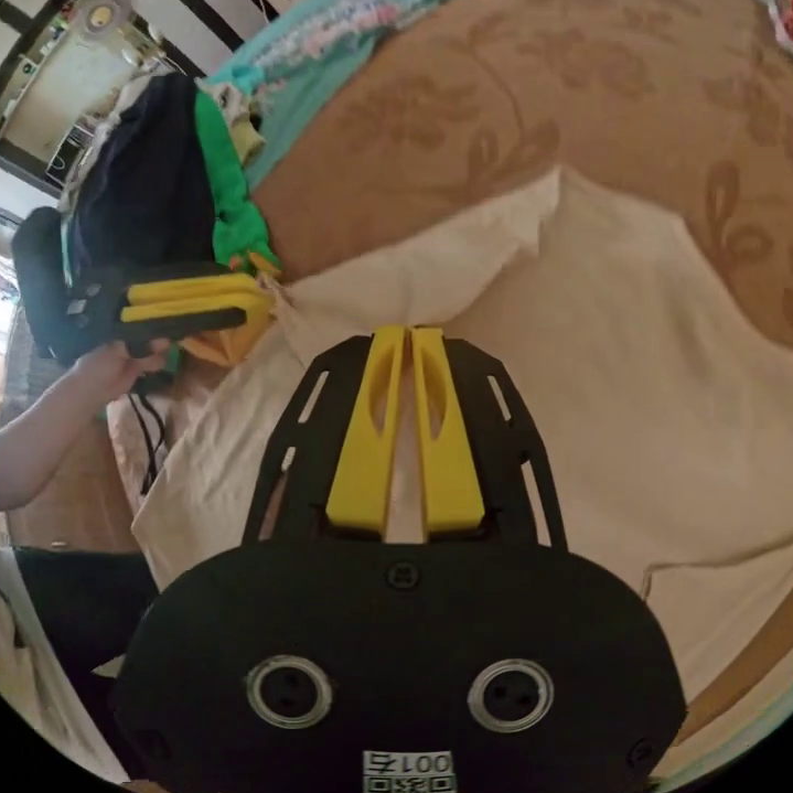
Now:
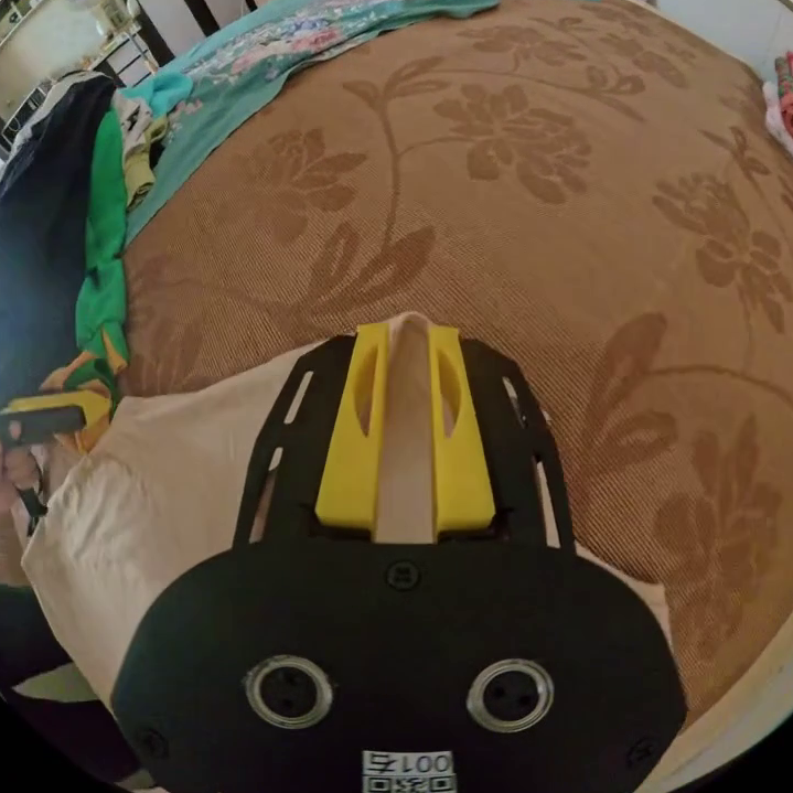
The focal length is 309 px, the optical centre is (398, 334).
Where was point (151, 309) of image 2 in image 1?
[300, 226]
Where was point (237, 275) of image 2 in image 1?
[393, 177]
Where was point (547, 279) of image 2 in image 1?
[649, 144]
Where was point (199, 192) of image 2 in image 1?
[322, 136]
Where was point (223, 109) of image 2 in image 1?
[317, 77]
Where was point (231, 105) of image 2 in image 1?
[323, 73]
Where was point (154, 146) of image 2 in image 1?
[253, 116]
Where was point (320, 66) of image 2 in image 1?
[399, 33]
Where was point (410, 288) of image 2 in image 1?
[555, 156]
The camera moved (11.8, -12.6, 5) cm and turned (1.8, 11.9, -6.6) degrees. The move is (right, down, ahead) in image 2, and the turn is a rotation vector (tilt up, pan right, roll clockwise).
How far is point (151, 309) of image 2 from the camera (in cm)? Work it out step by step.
Match in image 1: (300, 226)
Lens distortion: too large to triangulate
Estimated depth ≈ 32.7 cm
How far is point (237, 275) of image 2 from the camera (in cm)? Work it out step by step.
Match in image 1: (393, 177)
Lens distortion: too large to triangulate
Estimated depth ≈ 31.5 cm
